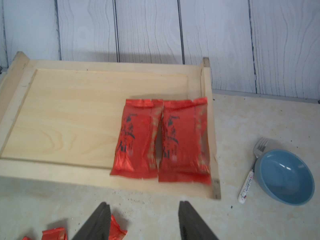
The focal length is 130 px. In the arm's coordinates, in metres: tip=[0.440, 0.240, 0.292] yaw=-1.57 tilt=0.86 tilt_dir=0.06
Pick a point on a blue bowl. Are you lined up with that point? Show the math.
Blue bowl: at (286, 177)
Where the gripper would land if lowered straight down: (152, 192)
Offset right in the picture ~ 0.340 m
Offset up in the picture ~ 0.038 m
Picture right, in the arm's axes = (cos(yaw), sin(yaw)) = (cos(-1.57), sin(-1.57)) = (0.001, -1.000)
Picture up, in the arm's axes = (-sin(yaw), cos(yaw)) = (1.000, 0.001)
Move = offset right * picture right + offset up * picture up = 0.340 * (0.001, -1.000) + 0.038 * (1.000, 0.001) = (0.038, -0.340) m
Goal = tip + move = (0.440, 0.240) + (0.038, -0.340) = (0.478, -0.100) m
Distance to move = sqrt(0.038**2 + (-0.340)**2) = 0.342 m
Lined up (within 0.02 m)? 0.342 >= 0.02, so no
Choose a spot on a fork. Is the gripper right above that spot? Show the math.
Fork: at (253, 166)
Where the gripper would land if lowered straight down: (152, 192)
Offset right in the picture ~ 0.270 m
Offset up in the picture ~ 0.063 m
Picture right, in the arm's axes = (cos(yaw), sin(yaw)) = (cos(-1.57), sin(-1.57)) = (0.001, -1.000)
Picture up, in the arm's axes = (-sin(yaw), cos(yaw)) = (1.000, 0.001)
Move = offset right * picture right + offset up * picture up = 0.270 * (0.001, -1.000) + 0.063 * (1.000, 0.001) = (0.063, -0.270) m
Goal = tip + move = (0.440, 0.240) + (0.063, -0.270) = (0.503, -0.030) m
Distance to move = sqrt(0.063**2 + (-0.270)**2) = 0.277 m
Lined up (within 0.02 m)? 0.277 >= 0.02, so no
